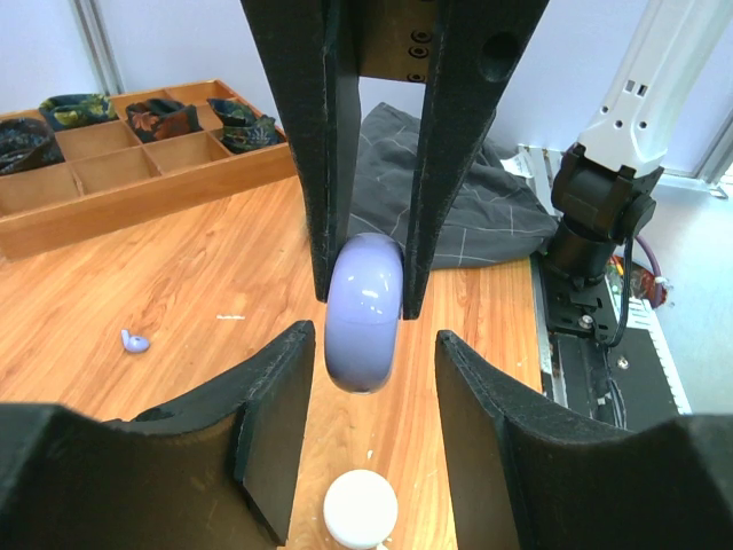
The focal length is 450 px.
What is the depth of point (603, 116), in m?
0.385
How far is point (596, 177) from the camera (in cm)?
41.0
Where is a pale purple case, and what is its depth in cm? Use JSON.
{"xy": [364, 309], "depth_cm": 11.8}
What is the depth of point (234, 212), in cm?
55.2
